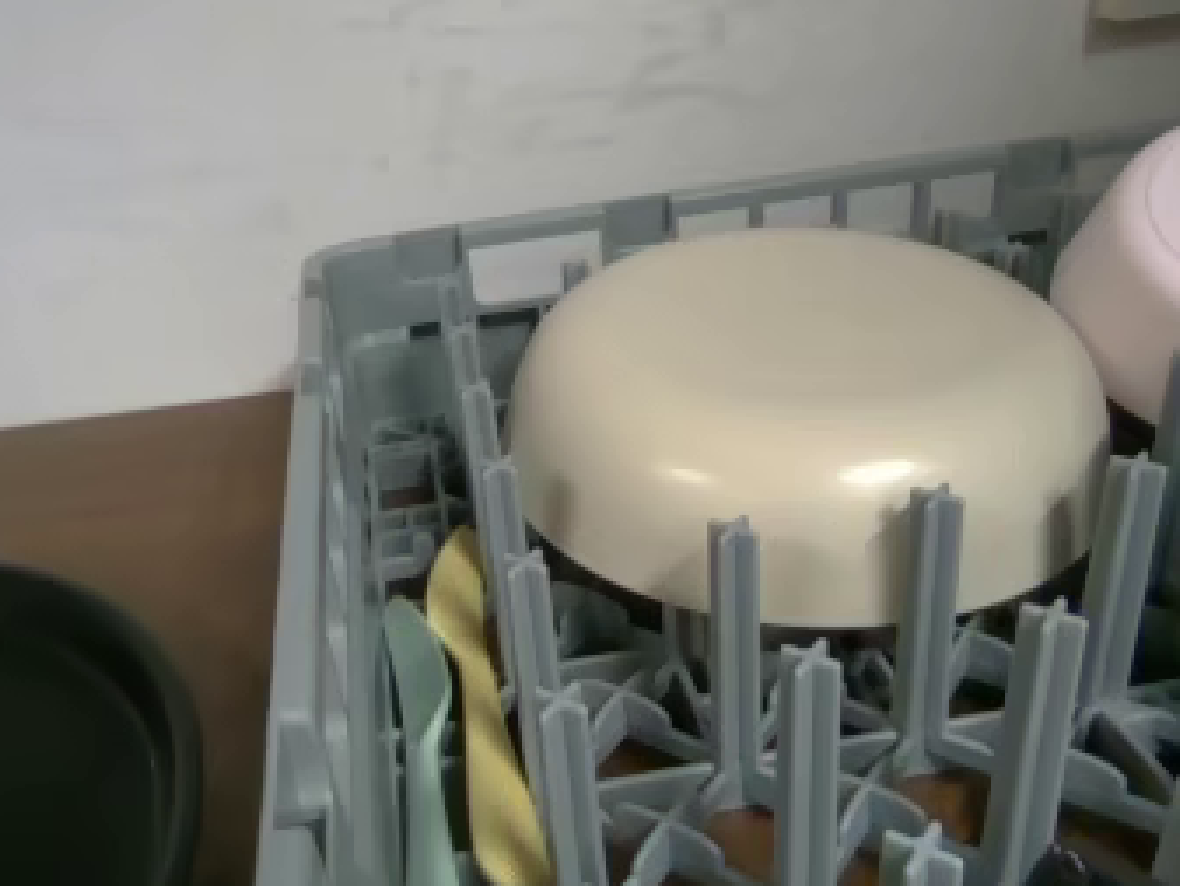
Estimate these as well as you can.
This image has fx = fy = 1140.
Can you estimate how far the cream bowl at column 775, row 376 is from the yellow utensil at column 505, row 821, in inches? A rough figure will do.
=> 6in
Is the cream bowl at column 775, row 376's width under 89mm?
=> no
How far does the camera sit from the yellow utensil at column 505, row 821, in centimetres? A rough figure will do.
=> 29cm
